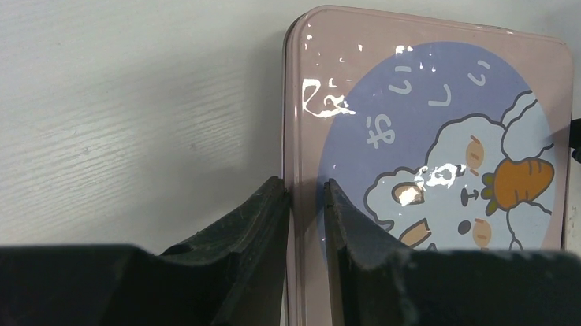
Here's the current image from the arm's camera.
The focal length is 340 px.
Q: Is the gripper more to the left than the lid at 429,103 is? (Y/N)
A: Y
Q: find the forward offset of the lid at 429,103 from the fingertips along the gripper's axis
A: 0.043 metres
